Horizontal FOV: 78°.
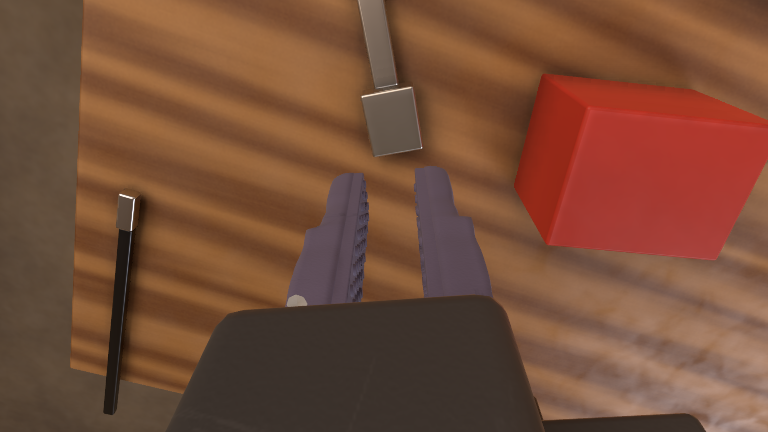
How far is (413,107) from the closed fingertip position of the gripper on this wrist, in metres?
0.142

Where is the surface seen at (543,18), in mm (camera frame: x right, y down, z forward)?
(96, -119, 286)

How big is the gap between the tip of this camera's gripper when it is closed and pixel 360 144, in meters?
0.162

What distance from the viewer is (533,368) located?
0.420 m

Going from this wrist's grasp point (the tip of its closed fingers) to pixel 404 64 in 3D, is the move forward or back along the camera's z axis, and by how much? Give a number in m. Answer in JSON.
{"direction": "forward", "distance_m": 0.131}

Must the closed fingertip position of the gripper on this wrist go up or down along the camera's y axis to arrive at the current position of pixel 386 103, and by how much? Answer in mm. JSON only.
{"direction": "up", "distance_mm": 61}

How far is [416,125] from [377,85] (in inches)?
1.37

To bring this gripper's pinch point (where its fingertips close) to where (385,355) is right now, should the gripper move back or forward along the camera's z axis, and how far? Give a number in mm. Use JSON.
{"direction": "back", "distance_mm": 125}

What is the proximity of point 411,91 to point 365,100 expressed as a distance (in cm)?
2.9

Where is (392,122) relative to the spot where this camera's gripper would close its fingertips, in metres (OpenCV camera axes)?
(0.003, -0.051, 0.133)

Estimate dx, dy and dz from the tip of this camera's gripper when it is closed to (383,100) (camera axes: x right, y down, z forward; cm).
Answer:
(-0.3, -6.3, 12.6)

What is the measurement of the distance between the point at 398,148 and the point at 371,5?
3.41 inches

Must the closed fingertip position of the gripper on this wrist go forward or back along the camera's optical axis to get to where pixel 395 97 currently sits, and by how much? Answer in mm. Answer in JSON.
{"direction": "forward", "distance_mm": 125}

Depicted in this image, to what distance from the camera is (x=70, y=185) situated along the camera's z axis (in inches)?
44.61

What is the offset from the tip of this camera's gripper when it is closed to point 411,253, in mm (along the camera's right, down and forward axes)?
(19, 38, 196)

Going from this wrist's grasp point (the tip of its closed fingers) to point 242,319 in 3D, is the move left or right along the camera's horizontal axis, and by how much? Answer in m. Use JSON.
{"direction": "left", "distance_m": 0.017}

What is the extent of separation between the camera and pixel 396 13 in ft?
0.936

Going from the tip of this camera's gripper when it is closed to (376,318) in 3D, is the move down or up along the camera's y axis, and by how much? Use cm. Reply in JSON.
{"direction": "down", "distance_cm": 1.9}

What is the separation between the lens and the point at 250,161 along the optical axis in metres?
0.331

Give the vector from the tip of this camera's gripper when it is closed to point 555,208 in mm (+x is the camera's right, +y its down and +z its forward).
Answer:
(91, 5, 90)
